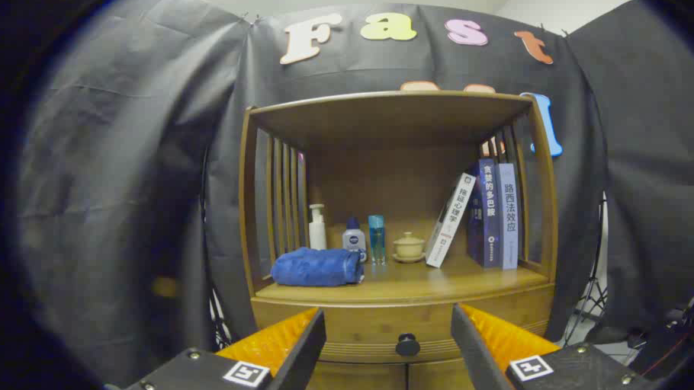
| the spot at <297, 189> depth estimate | 67.2 cm |
| the spot at <531, 166> depth estimate | 67.5 cm |
| the spot at <383, 388> depth estimate | 32.2 cm |
| the spot at <373, 271> depth estimate | 54.3 cm |
| the spot at <213, 318> depth estimate | 71.0 cm |
